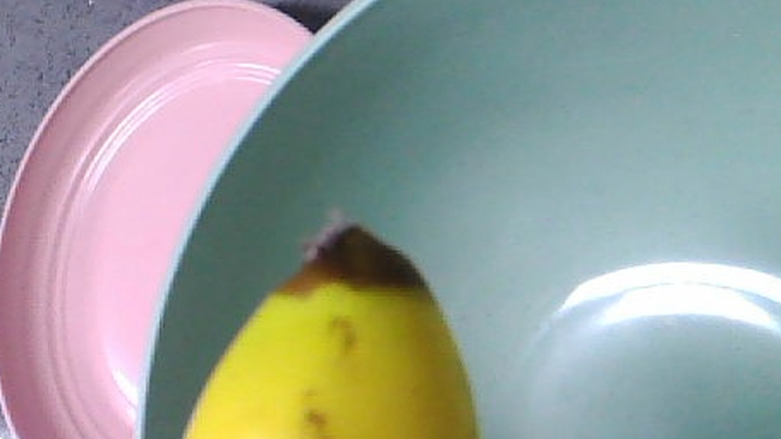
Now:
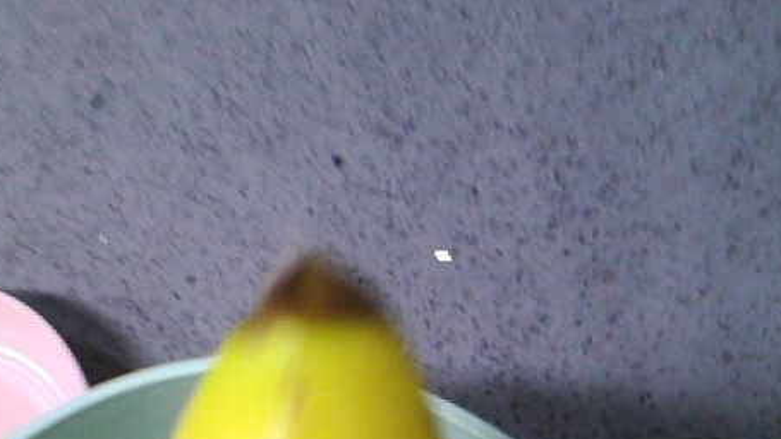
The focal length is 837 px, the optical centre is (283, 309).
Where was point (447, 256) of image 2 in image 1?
out of view
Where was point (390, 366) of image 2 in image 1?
moved
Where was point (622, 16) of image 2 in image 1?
out of view
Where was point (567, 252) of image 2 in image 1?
out of view
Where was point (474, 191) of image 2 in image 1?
out of view
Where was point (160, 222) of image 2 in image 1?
out of view
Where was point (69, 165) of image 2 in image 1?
out of view
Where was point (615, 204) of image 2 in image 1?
out of view
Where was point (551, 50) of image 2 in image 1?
out of view
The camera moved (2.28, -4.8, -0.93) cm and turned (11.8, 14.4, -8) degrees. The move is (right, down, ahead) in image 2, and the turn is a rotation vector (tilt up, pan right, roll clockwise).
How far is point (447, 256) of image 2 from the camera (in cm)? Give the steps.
In image 1: out of view, so can't triangulate
Depth by eye ≈ 28.5 cm
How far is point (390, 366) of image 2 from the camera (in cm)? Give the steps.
In image 1: it moved, so can't triangulate
Depth by eye ≈ 9.8 cm
